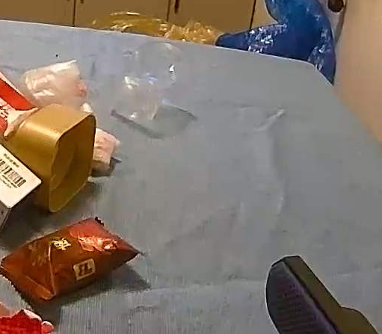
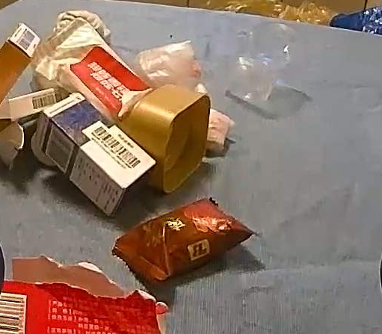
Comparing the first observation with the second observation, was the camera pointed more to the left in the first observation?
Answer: no
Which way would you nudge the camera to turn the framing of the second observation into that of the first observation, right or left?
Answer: right
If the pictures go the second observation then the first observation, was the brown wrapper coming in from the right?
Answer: yes
